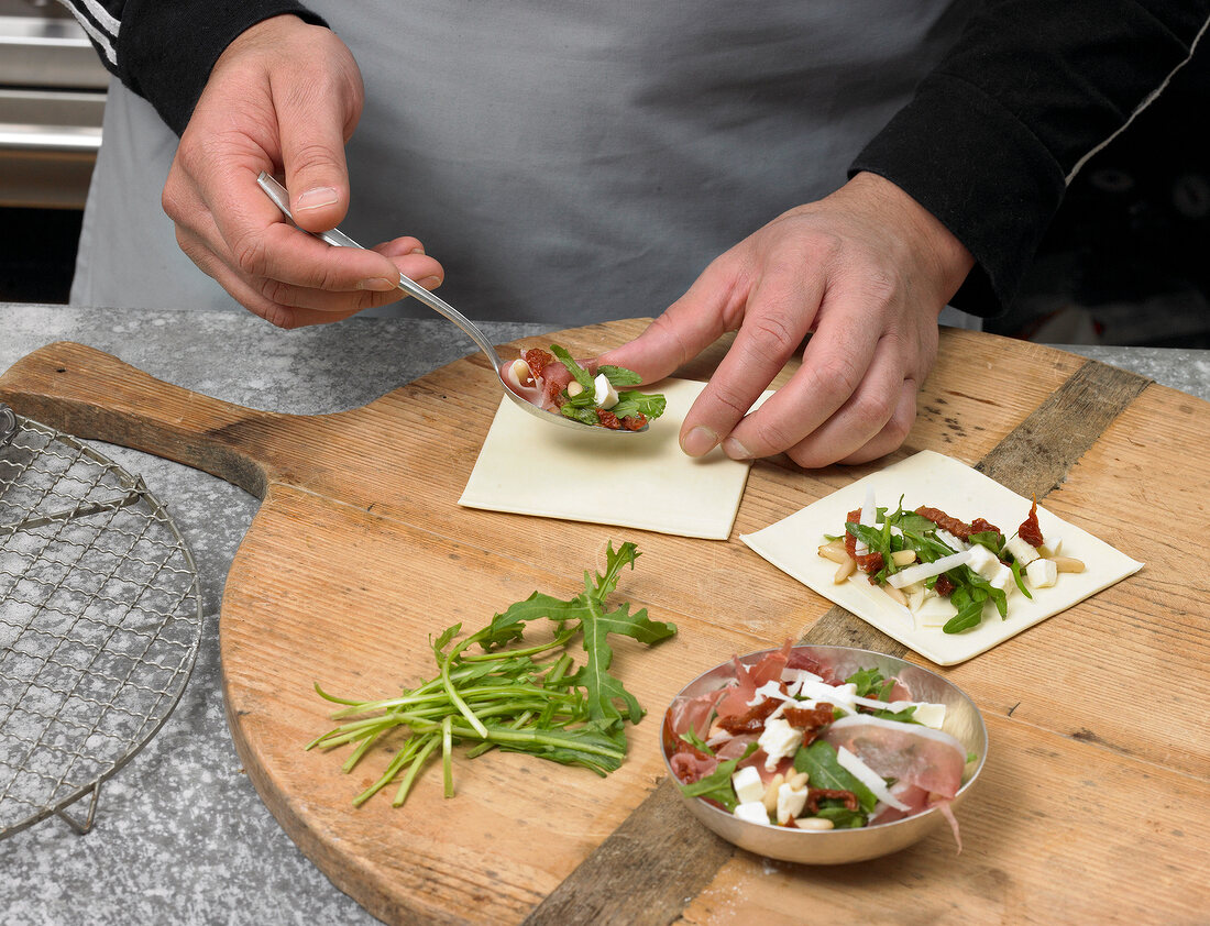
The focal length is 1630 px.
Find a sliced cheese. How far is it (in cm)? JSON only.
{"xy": [932, 568], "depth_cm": 58.5}
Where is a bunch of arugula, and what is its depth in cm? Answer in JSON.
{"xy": [513, 692], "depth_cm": 53.8}
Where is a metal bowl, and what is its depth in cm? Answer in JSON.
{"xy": [845, 838], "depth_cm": 47.9}
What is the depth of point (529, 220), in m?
0.804
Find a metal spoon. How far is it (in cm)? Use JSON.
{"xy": [438, 309], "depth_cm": 65.0}
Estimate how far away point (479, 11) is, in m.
0.745
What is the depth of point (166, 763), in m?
0.563
